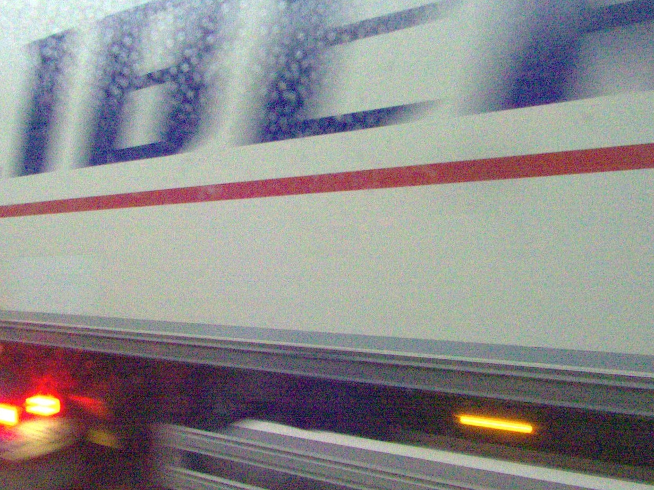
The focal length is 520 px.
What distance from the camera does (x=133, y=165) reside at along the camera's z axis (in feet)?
8.19

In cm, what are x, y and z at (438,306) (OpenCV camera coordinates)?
(39, 21, 190)

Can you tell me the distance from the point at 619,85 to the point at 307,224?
110 cm

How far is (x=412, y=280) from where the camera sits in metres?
1.97

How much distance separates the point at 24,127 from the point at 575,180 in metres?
2.76

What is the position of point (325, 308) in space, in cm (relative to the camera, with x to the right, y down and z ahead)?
(-1, 24, 209)

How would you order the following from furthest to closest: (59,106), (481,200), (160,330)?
(59,106)
(160,330)
(481,200)

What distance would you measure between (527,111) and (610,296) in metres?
0.62

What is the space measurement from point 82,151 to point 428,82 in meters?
1.78

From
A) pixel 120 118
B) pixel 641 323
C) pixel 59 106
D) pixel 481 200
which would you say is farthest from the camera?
pixel 59 106

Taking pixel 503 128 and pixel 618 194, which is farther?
pixel 503 128

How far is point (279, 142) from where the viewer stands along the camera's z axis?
7.14ft

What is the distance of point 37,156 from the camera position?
2.77m

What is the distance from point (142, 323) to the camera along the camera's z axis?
2.34 meters

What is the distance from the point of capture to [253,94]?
2226mm

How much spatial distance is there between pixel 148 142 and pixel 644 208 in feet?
6.49

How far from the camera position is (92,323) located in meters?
2.50

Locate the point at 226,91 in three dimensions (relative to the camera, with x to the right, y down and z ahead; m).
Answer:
(-0.44, -0.65, 2.28)

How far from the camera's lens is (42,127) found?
9.08 ft

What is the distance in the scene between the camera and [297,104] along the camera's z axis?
2.14 m

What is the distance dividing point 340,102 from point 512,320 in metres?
0.99

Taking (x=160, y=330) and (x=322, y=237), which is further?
(x=160, y=330)

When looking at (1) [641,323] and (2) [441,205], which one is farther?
(2) [441,205]
